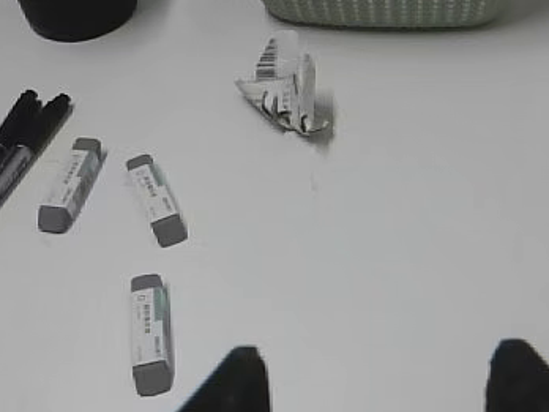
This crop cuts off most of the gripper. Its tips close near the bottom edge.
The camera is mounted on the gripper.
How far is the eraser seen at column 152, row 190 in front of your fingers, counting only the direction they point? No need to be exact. 30 centimetres
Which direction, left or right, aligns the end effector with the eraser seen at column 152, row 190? left
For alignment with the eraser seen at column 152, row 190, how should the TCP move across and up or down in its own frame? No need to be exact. 12 centimetres to the left, 7 centimetres down
